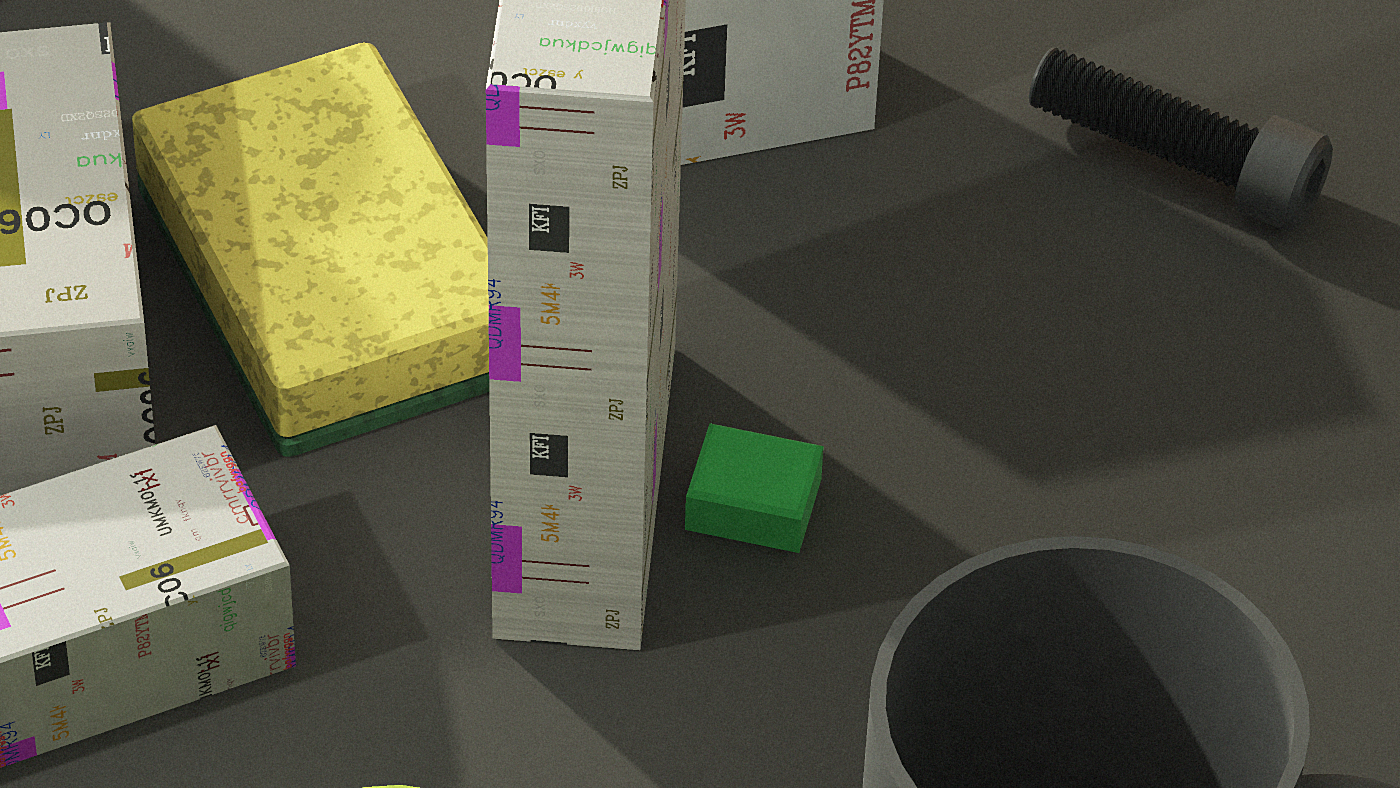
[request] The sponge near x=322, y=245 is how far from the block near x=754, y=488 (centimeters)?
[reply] 11.7
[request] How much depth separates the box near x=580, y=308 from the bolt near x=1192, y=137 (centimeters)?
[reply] 16.9
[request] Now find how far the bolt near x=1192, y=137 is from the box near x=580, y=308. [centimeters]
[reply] 22.5
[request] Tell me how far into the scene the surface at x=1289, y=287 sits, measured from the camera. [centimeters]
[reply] 117.6
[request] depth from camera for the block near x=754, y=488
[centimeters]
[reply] 111.2
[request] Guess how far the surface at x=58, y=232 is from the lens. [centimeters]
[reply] 109.5
